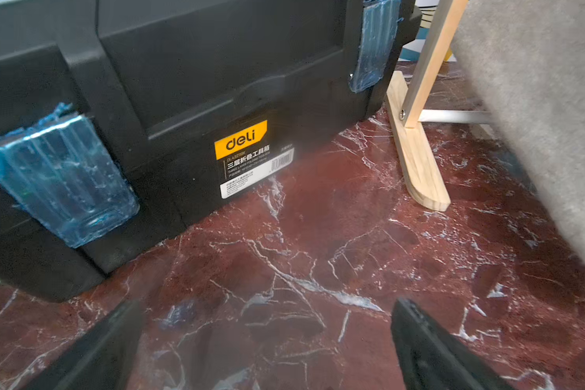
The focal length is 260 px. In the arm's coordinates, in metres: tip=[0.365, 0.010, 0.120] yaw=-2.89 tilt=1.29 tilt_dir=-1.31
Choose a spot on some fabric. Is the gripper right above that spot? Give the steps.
Fabric: at (548, 39)
Spot straight below the gripper: (267, 377)
Gap right in the picture: about 0.212 m
Gap up in the picture: about 0.165 m
Picture right, in the arm's axes = (cos(yaw), sin(yaw)) = (cos(-2.89), sin(-2.89)) = (-0.969, -0.249)
Picture up, in the arm's axes = (-sin(yaw), cos(yaw)) = (0.249, -0.969)
Move = gap right * picture right + gap up * picture up = 0.212 * (-0.969, -0.249) + 0.165 * (0.249, -0.969) = (-0.164, -0.213) m
Target = tip + move = (0.365, 0.010) + (-0.164, -0.213) = (0.201, -0.203) m
Length of the move = sqrt((-0.164)^2 + (-0.213)^2) = 0.269 m
Lined up (within 0.02 m)? 0.269 >= 0.02, so no
